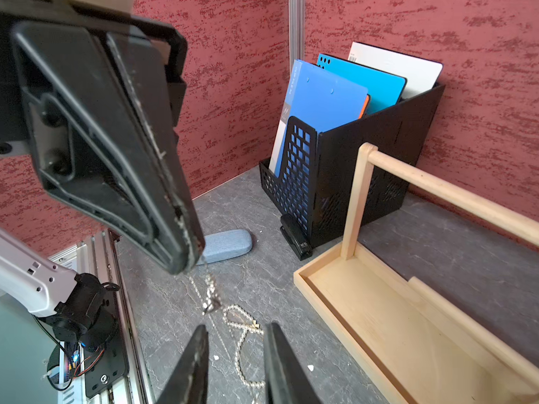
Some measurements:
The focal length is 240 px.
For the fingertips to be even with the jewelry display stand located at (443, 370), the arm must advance 14.9 centimeters.
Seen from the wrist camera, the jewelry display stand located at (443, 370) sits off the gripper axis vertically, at 27.4 centimeters down.
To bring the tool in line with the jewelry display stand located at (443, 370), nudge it right.
